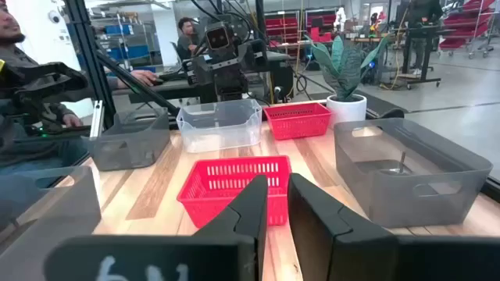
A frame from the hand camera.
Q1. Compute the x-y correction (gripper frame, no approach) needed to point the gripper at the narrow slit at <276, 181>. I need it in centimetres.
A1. 3.1 to the right and 15.2 down

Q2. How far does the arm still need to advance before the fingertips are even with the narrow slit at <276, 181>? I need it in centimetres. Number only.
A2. 27.5

